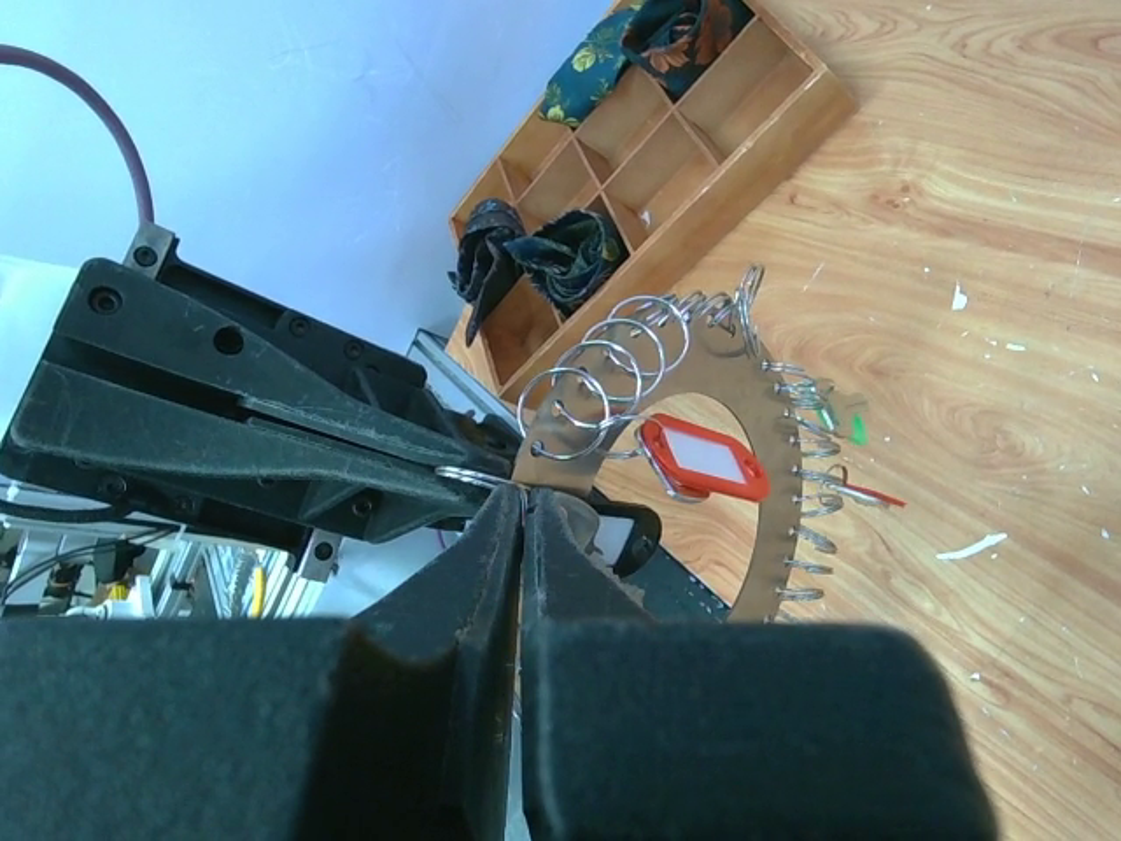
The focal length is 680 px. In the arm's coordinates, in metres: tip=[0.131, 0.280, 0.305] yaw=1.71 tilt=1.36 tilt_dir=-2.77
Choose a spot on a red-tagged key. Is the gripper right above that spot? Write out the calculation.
Red-tagged key: pixel (703, 459)
Where the gripper would land: (620, 529)
Error right in the image ≈ 0.015 m
Error up in the image ≈ 0.018 m
Image right, in the arm's axes = (cos(yaw), sin(yaw)) = (cos(1.71), sin(1.71)) = (-0.139, 0.990)
Image up, in the arm's axes = (-sin(yaw), cos(yaw)) = (-0.990, -0.139)
Move = error right × image right + error up × image up = 0.015 × (-0.139, 0.990) + 0.018 × (-0.990, -0.139) = (-0.020, 0.012) m
Goal = tip + move = (0.131, 0.280) + (-0.020, 0.012) = (0.111, 0.292) m
Distance to move = √((-0.020)² + 0.012²) = 0.023 m
Lined up (within 0.02 m)? 0.023 ≥ 0.02, so no
